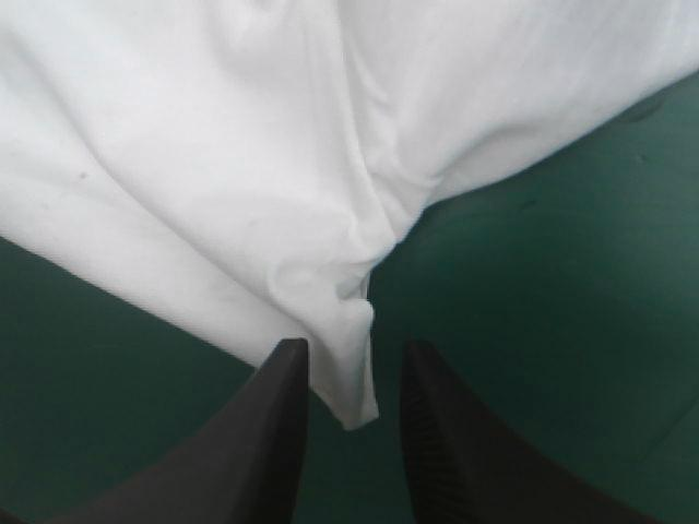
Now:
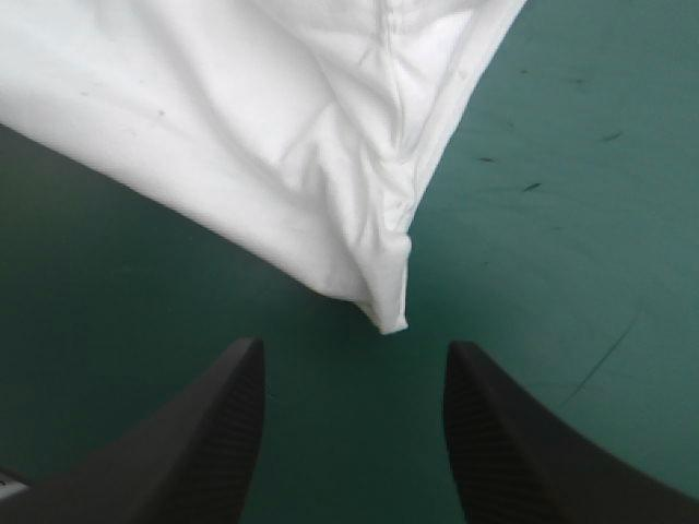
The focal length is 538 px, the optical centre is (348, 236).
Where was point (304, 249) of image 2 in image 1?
[237, 319]
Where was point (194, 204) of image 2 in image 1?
[113, 279]
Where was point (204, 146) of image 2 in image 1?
[118, 210]
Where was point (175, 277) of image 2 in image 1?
[124, 352]
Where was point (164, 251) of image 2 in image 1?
[110, 324]
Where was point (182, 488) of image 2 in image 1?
on the gripper
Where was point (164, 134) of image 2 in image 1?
[77, 202]
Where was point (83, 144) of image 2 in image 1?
[8, 223]
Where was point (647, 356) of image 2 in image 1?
out of view
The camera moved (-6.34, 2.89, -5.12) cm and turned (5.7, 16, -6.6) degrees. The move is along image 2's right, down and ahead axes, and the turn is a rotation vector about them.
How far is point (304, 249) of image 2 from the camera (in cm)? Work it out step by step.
Same point in image 1: (237, 319)
Lens distortion: small
Corrected for the turn = (237, 319) rotated by (-5.7, -16, 6.6) degrees = (48, 363)
Shift in x = 48 - 304 = -256 px
Pixels from centre = 48 - 348 = -300 px
Depth = (focal length * move right - pixels from centre * move ahead) / shift = (538 * (-6.34) - (-300) * (-5.12)) / (-256) = (-3410.92 - 1536) / (-256) = -4946.92 / (-256) = 19.3 cm
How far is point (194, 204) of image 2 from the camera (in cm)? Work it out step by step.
Same point in image 1: (113, 279)
Lens distortion: small
Corrected for the turn = (113, 279) rotated by (-5.7, -16, 6.6) degrees = (-109, 304)
Shift in x = -109 - 194 = -303 px
Pixels from centre = -109 - 348 = -457 px
Depth = (focal length * move right - pixels from centre * move ahead) / shift = (538 * (-6.34) - (-457) * (-5.12)) / (-303) = (-3410.92 - 2339.84) / (-303) = -5750.76 / (-303) = 19.0 cm
